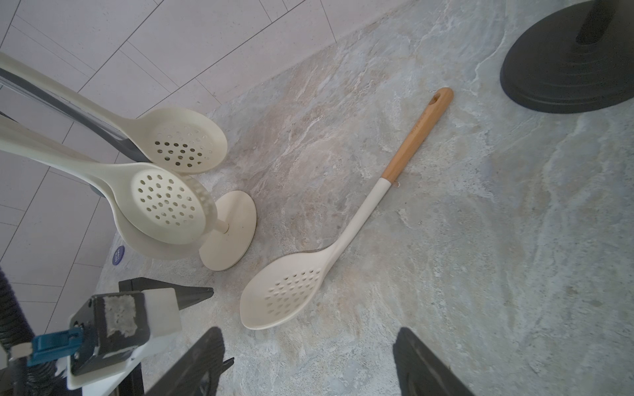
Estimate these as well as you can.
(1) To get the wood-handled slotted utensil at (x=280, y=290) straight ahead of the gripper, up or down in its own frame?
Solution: Down.
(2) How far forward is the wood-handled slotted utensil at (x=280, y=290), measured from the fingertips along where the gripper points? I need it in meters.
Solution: 0.153 m.
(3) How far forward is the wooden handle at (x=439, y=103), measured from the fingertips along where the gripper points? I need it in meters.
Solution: 0.230 m.
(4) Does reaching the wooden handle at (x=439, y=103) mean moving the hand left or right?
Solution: Right.
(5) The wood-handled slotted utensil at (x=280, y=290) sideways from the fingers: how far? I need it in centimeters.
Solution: 3.6 cm left.
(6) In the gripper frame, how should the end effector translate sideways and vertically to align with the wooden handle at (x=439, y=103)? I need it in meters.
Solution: 0.157 m right / 0.075 m up.
